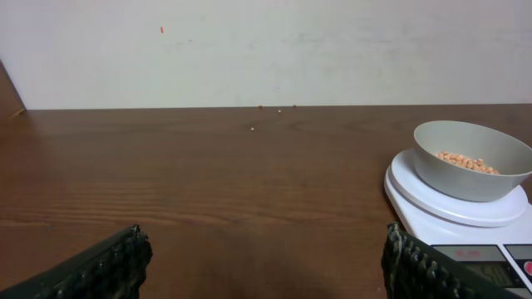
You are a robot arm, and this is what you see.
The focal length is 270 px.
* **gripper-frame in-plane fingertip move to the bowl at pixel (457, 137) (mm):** right: 247, down: 66
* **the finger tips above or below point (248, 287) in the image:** above
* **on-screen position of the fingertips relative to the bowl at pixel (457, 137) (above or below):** below
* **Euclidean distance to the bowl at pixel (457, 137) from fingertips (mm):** 358
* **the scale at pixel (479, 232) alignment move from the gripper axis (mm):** right: 214, down: 121
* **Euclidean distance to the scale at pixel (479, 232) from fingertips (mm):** 281
